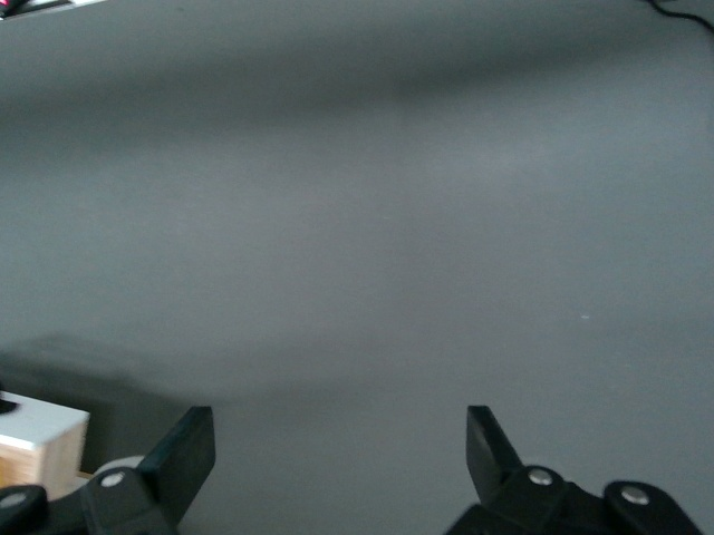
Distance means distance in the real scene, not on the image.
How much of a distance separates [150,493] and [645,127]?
2.010 ft

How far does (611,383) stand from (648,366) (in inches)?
2.01

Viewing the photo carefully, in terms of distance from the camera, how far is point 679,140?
514 mm

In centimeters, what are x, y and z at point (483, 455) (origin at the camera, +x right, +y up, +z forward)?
(3.6, -5.5, 12.6)

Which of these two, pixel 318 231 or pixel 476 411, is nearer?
pixel 476 411

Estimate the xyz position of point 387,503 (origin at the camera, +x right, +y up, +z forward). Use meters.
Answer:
(0.040, -0.337, 0.618)

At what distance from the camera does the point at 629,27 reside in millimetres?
502

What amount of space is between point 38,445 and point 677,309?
77.1 centimetres

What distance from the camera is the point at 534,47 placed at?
1.683ft

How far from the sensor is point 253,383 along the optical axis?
60.8cm

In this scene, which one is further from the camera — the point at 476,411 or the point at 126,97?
the point at 126,97

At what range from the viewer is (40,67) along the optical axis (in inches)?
22.34

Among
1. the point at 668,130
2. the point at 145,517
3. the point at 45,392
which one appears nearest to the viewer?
the point at 145,517

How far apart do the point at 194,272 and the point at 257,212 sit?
0.122 meters

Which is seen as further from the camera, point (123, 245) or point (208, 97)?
point (123, 245)

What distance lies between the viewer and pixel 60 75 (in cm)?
56.6

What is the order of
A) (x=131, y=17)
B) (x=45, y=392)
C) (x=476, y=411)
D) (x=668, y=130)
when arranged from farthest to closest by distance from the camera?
(x=45, y=392) > (x=131, y=17) > (x=668, y=130) > (x=476, y=411)

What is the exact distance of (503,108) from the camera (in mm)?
526

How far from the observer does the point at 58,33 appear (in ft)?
1.835

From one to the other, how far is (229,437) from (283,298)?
0.742 ft

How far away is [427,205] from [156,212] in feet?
1.191

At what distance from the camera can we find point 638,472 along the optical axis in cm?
58.0

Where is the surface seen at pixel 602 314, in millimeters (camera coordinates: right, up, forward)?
(313, -59, 553)
